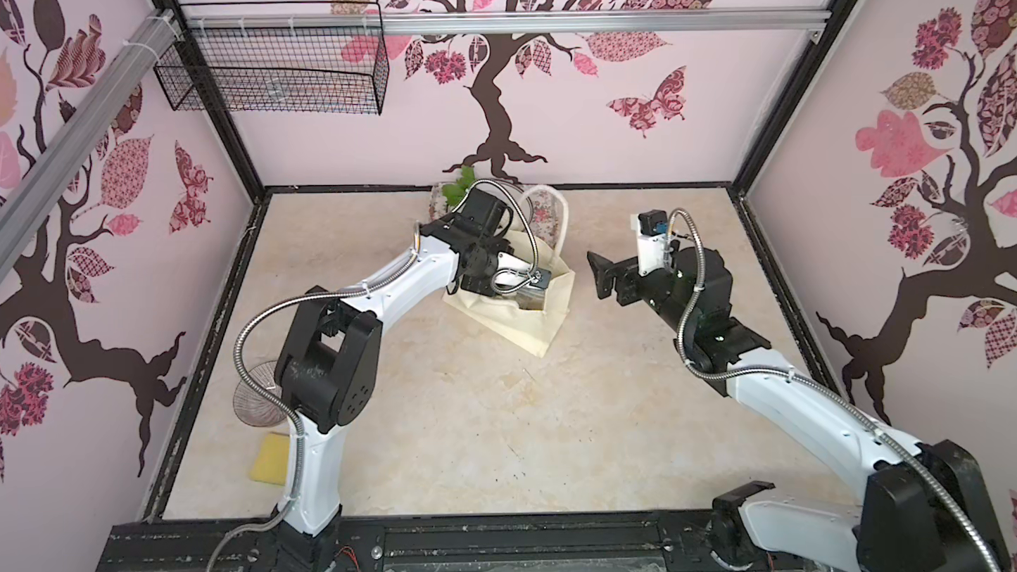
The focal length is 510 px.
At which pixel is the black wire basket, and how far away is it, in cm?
(222, 65), 97.7 cm
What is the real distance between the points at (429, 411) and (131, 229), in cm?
58.0
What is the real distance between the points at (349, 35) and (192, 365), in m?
0.70
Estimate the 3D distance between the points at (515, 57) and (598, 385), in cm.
65.6
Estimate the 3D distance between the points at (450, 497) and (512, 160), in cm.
74.1
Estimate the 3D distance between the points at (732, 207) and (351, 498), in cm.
100.4
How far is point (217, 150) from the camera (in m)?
1.11
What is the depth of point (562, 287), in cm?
91.6
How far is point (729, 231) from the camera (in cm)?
115.4
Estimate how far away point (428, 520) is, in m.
0.79
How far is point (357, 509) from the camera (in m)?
0.80
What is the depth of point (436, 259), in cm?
64.9
